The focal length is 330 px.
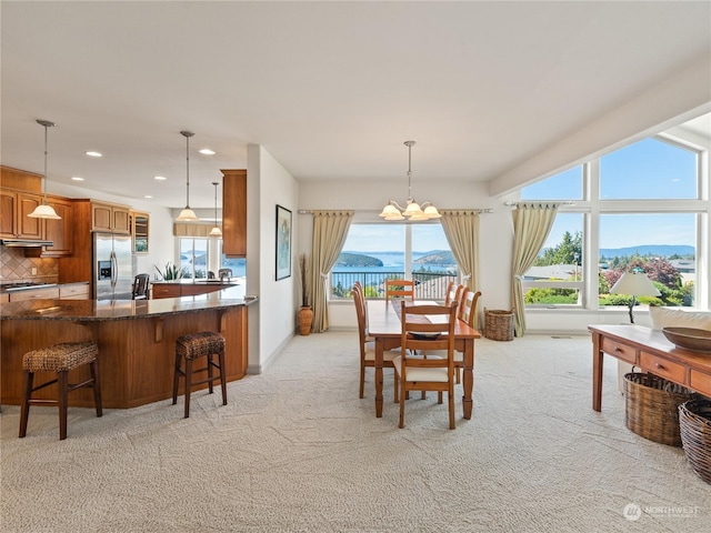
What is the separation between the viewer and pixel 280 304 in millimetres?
4750

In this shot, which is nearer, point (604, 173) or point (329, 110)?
point (329, 110)

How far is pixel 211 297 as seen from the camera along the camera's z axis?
3645mm

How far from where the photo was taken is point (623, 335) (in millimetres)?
2623

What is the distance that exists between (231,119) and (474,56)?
216 centimetres

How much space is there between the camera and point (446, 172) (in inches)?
205

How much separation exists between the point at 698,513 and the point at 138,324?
3978 mm

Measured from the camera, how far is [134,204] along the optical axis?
7.71 m

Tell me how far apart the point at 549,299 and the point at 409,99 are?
473 centimetres

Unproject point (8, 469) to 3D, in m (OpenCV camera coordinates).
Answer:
(-2.16, 1.26, 2.06)

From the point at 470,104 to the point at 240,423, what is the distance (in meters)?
3.24

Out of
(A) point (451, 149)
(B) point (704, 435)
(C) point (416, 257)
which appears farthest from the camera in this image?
(C) point (416, 257)

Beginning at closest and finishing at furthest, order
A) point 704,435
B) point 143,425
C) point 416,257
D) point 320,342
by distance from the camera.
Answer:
1. point 704,435
2. point 143,425
3. point 320,342
4. point 416,257

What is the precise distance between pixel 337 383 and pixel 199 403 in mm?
1325

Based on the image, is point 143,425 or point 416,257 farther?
point 416,257

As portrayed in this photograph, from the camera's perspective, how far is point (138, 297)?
686 cm

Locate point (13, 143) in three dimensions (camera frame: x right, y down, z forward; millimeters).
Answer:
(-3883, -1395, 3768)

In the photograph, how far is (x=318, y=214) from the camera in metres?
5.82

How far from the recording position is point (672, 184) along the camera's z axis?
557cm

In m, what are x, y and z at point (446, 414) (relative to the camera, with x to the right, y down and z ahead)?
(0.78, 1.27, 2.84)

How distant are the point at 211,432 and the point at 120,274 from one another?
539 centimetres

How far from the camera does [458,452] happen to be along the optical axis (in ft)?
7.55

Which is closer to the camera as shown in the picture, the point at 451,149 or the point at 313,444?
the point at 313,444
